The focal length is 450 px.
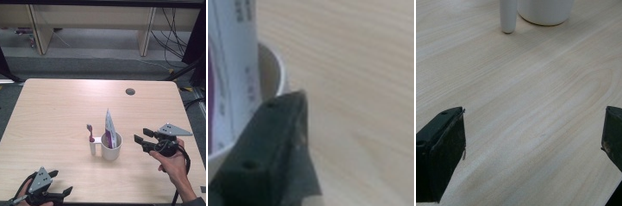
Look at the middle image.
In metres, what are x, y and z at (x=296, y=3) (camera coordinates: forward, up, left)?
(0.404, 0.089, 0.012)

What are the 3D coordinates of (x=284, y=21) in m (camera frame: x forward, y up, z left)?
(0.385, 0.068, 0.021)

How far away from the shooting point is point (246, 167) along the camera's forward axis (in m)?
0.075

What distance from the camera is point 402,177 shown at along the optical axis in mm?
241

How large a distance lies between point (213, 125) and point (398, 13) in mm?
218

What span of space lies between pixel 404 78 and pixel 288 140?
225 mm

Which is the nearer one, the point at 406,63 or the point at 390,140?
the point at 390,140

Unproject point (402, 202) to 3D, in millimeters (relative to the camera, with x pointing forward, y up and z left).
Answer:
(231, -52, -48)

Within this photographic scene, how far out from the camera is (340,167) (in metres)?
0.257

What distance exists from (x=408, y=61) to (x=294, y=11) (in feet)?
0.411

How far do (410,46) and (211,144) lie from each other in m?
0.182

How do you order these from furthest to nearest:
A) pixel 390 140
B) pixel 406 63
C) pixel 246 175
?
pixel 406 63 > pixel 390 140 > pixel 246 175

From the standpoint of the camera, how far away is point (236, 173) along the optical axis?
73 millimetres

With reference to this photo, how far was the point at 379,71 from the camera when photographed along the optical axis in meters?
0.310

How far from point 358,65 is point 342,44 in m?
0.030

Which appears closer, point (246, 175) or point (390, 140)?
point (246, 175)

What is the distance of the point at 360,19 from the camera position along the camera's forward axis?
36.2 centimetres

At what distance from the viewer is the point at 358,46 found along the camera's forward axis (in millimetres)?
337

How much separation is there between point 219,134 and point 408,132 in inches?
4.86

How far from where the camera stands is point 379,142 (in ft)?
0.866

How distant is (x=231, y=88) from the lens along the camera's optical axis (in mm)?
171

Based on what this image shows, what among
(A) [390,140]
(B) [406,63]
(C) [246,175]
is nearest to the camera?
(C) [246,175]
